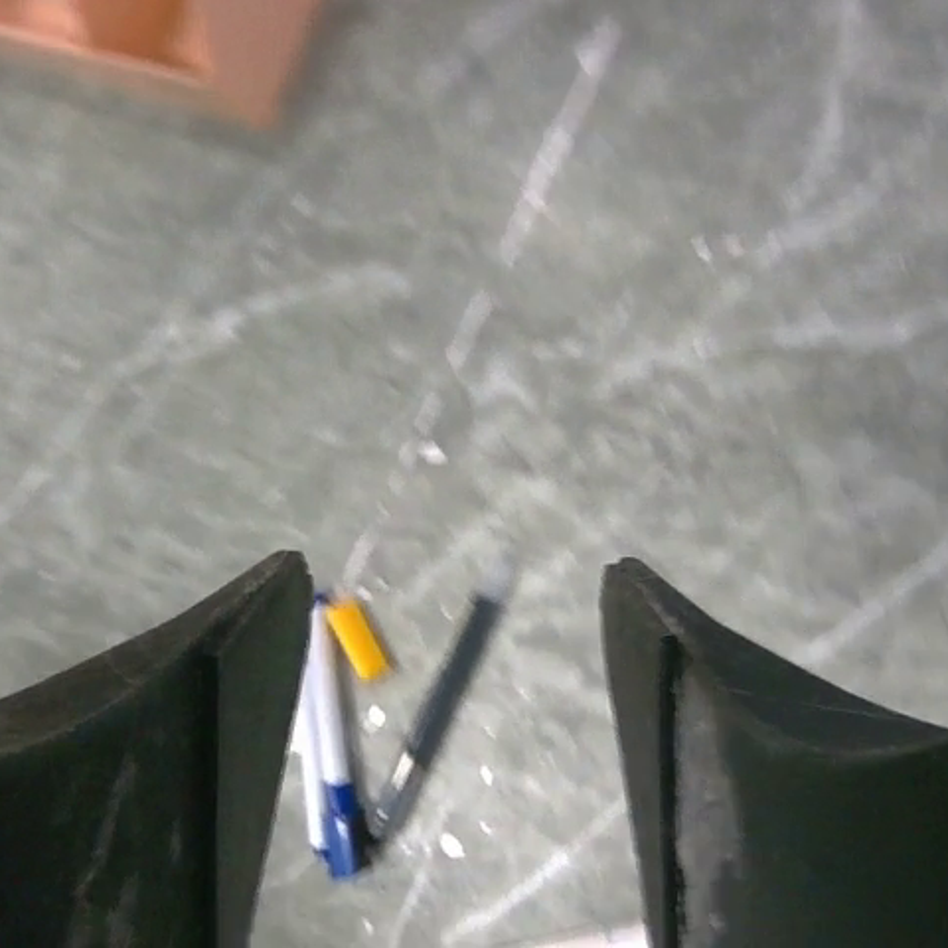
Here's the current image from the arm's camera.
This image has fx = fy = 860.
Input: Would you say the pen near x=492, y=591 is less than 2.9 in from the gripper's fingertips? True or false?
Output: False.
